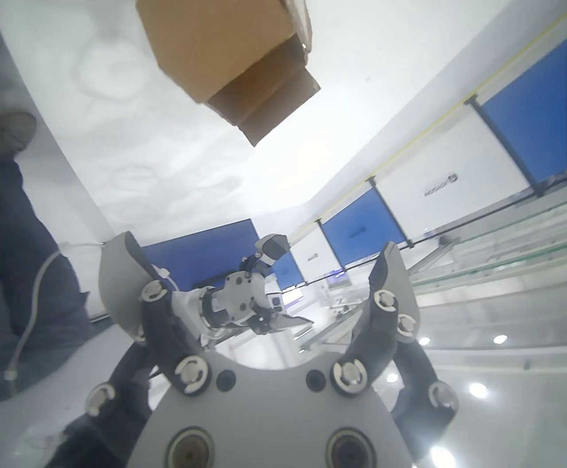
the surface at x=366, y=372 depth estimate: 0.06 metres.
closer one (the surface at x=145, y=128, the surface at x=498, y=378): The surface at x=145, y=128.
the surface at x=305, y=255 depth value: 4.73 metres.
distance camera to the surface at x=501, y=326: 3.59 metres.
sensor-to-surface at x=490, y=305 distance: 4.01 metres.
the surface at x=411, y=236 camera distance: 2.79 metres.
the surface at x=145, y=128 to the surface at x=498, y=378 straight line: 5.13 metres.
